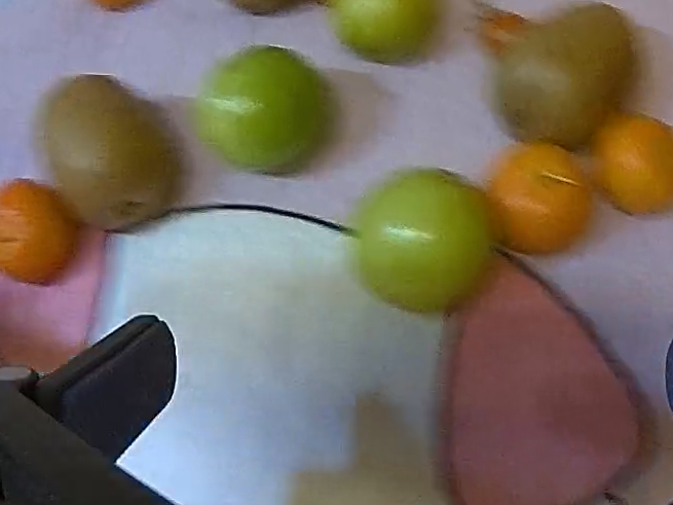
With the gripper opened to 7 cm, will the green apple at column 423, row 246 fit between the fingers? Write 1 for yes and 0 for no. 1
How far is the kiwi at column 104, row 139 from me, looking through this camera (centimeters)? 29.0 cm, roughly.
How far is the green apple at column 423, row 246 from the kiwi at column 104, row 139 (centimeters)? About 13.5 cm apart.
